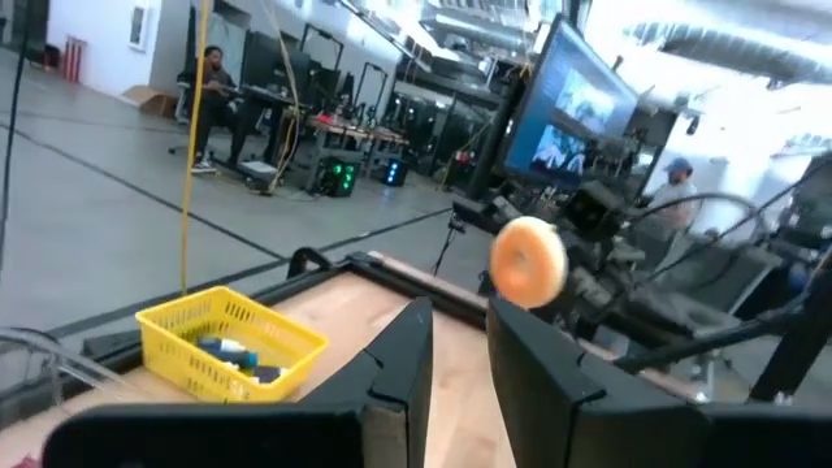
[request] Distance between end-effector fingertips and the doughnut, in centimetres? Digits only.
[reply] 30.8
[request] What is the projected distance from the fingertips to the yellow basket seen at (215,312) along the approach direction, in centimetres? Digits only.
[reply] 32.4
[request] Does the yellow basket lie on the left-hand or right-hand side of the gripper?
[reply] left
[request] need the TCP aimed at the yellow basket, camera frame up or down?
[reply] down
